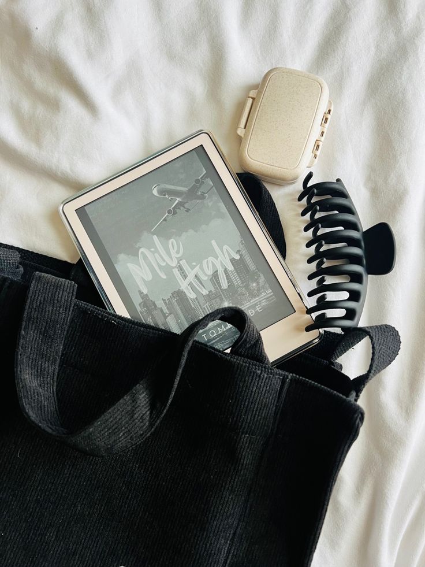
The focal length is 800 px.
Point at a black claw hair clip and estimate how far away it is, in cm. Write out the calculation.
Location: (342, 252)
Edges: (336, 181), (350, 328)
Size in pixels = √((350 − 336)² + (328 − 181)²) = 148 px
True size ≈ 9.9 cm
Distance = focal length × true size / size in pixels = 800 × 9.9 / 148 = 53.5 cm
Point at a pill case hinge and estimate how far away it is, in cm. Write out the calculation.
Location: (321, 134)
Edges: (310, 167), (331, 101)
Size in pixels = √((331 − 310)² + (167 − 101)²) = 69 px
True size ≈ 4.8 cm
Distance = focal length × true size / size in pixels = 800 × 4.8 / 69 = 55.7 cm
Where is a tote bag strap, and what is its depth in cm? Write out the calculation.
Location: (134, 402)
Edges: (15, 367), (264, 362)
Size in pixels = √((264 − 15)² + (367 − 362)²) = 249 px
True size ≈ 14.7 cm
Distance = focal length × true size / size in pixels = 800 × 14.7 / 249 = 47.2 cm
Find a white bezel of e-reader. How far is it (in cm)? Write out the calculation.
Location: (273, 333)
Edges: (98, 183), (320, 333)
Size in pixels = √((320 − 98)² + (333 − 183)²) = 268 px
True size ≈ 18.2 cm
Distance = focal length × true size / size in pixels = 800 × 18.2 / 268 = 54.3 cm
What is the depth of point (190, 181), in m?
0.549
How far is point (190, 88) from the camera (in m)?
0.576
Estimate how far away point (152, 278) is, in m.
0.538
